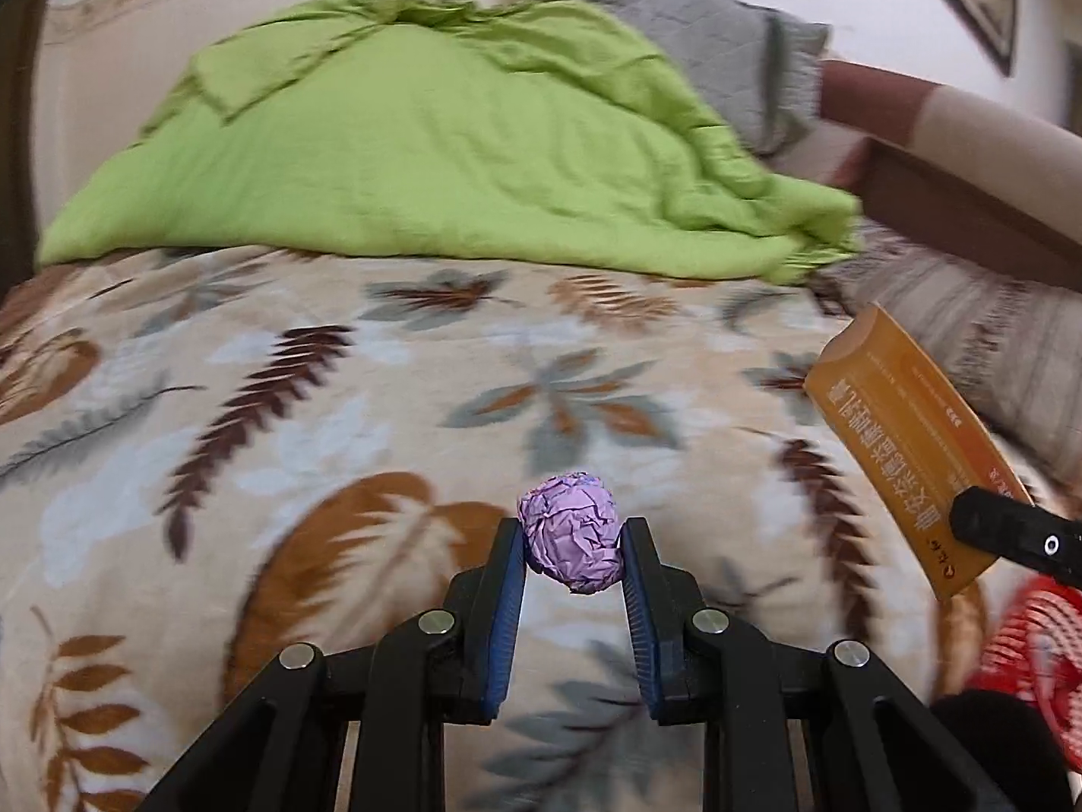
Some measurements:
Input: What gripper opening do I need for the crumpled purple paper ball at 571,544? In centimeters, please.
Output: Roughly 2.4 centimeters
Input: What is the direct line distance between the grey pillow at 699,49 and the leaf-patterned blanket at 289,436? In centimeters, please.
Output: Roughly 94.3 centimeters
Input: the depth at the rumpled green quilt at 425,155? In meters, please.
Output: Roughly 0.497 meters
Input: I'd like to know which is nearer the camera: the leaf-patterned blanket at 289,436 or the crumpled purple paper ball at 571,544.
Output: The crumpled purple paper ball
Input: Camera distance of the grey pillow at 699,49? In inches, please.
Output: Roughly 27.0 inches
